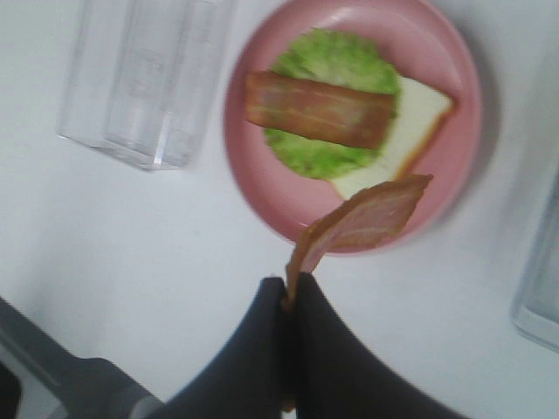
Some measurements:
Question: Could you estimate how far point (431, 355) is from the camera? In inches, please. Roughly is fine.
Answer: 13 in

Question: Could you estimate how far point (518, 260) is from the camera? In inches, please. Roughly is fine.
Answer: 12 in

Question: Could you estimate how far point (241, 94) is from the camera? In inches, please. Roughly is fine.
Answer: 15 in

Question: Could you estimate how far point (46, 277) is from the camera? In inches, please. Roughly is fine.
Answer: 21 in

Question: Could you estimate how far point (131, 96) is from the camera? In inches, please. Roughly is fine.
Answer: 18 in

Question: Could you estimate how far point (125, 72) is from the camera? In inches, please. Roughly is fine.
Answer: 19 in

